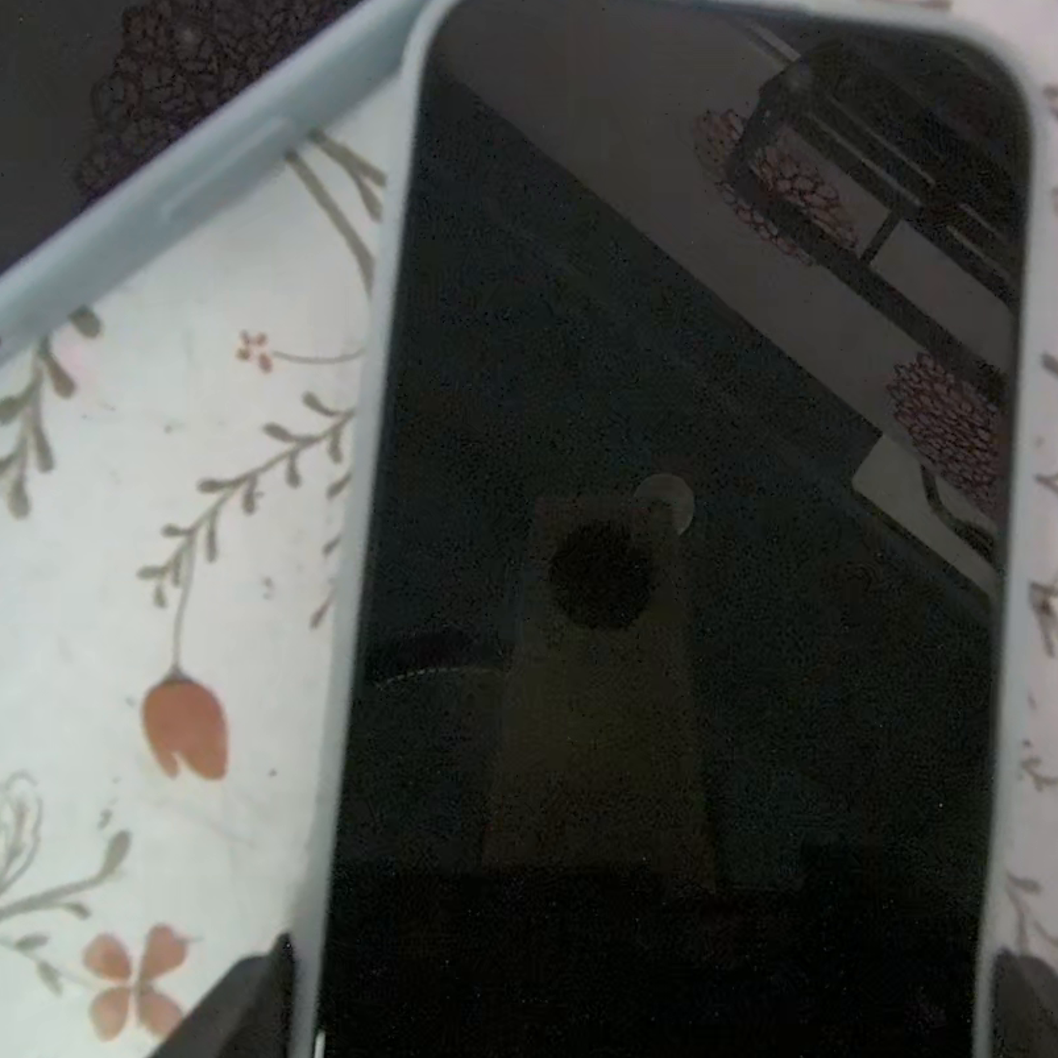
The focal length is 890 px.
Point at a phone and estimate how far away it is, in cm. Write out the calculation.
Location: (638, 1025)
Edge pixels: (339, 638), (998, 664)
Apparent size = √((998 - 339)² + (664 - 638)²) = 660 px
True size ≈ 7.3 cm
Depth = focal length × true size / apparent size = 890 × 7.3 / 660 = 9.8 cm
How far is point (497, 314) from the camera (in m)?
0.098
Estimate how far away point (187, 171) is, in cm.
9.6
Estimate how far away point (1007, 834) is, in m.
0.106
